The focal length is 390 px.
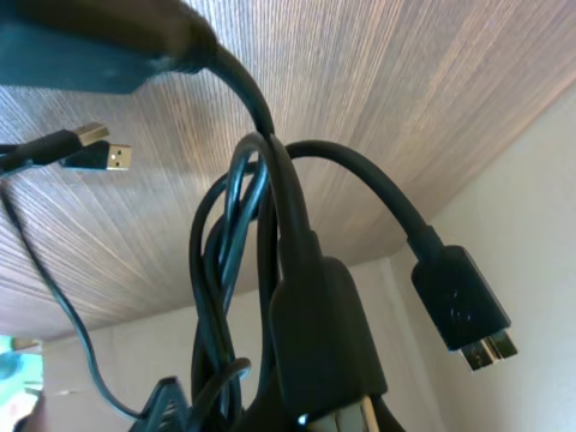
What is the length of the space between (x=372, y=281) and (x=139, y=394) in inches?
22.30

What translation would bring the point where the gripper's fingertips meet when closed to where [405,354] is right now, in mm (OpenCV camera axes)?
(264, 287, 782)

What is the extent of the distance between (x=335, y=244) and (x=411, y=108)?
0.394 metres

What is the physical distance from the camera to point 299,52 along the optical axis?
25.3 centimetres

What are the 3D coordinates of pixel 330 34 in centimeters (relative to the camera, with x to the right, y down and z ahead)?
(2.7, -11.5, 24.4)

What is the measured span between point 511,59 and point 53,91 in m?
0.337

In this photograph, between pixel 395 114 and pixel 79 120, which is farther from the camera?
pixel 395 114

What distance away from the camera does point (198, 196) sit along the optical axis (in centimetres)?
40.7

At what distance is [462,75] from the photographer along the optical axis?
0.315 meters

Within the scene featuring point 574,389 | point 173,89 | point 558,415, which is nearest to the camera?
point 173,89

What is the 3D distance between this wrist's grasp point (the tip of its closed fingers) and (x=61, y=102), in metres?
0.235

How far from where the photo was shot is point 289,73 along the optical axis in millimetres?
269

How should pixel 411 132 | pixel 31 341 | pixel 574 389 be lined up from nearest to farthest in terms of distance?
1. pixel 411 132
2. pixel 574 389
3. pixel 31 341

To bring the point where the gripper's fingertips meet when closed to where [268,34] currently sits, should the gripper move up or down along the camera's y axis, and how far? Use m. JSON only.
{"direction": "up", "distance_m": 0.142}

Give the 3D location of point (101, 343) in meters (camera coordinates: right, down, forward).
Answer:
(-0.397, 0.274, 0.868)

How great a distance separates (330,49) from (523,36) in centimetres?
16.0

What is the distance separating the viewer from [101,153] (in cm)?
29.3

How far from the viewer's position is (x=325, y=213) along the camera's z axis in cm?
54.6

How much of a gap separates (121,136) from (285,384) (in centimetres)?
26.7

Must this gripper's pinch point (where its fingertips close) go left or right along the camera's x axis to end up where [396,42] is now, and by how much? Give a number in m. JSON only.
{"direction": "right", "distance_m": 0.067}

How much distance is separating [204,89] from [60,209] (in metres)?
0.194

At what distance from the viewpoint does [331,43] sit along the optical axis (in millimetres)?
251

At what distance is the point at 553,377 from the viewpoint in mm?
489

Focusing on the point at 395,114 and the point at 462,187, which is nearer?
the point at 395,114

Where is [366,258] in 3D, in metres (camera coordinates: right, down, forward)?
(0.183, 0.098, 0.887)

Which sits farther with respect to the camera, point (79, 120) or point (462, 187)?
point (462, 187)

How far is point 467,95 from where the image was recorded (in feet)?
1.137
